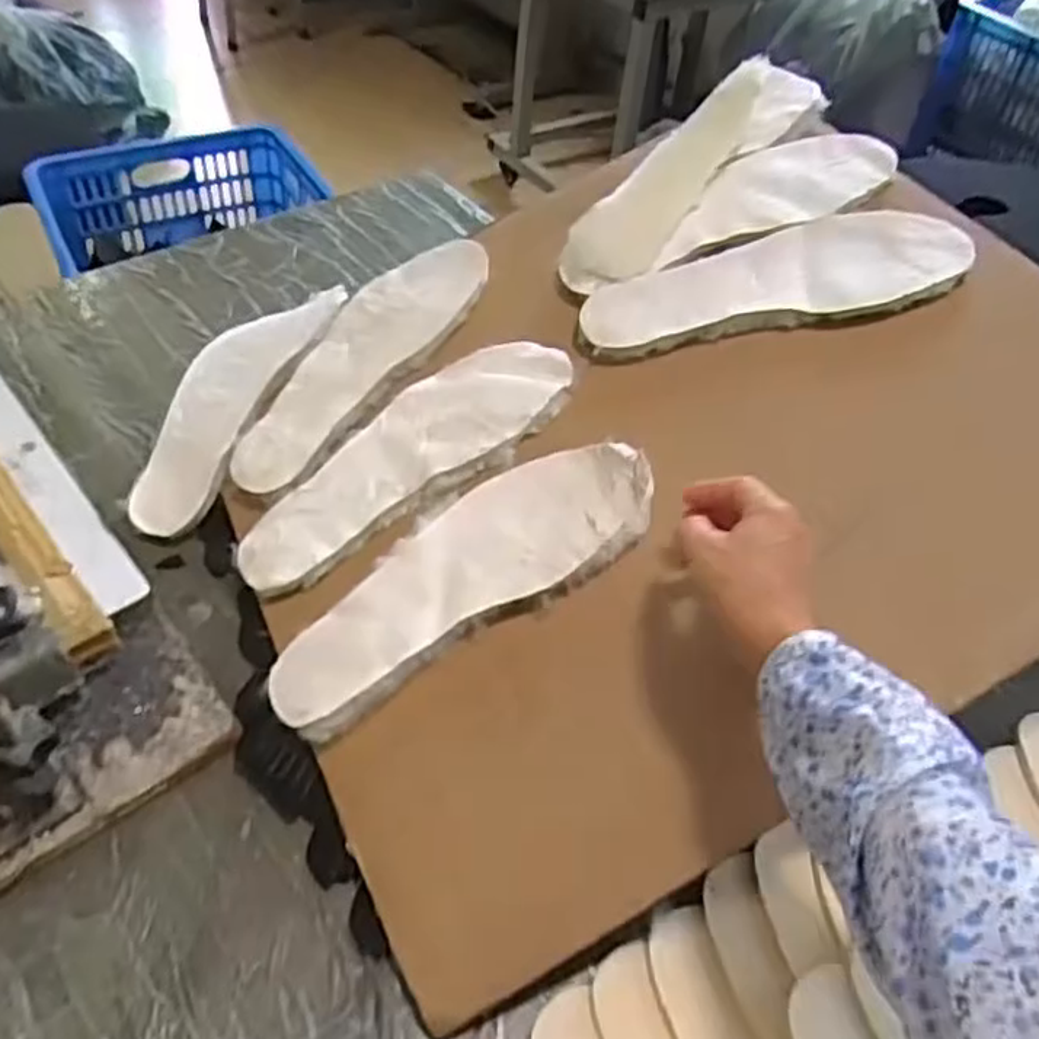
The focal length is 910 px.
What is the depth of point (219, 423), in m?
0.723
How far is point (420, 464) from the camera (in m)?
0.654
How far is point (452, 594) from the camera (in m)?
0.585
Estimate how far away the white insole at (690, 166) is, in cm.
73.8
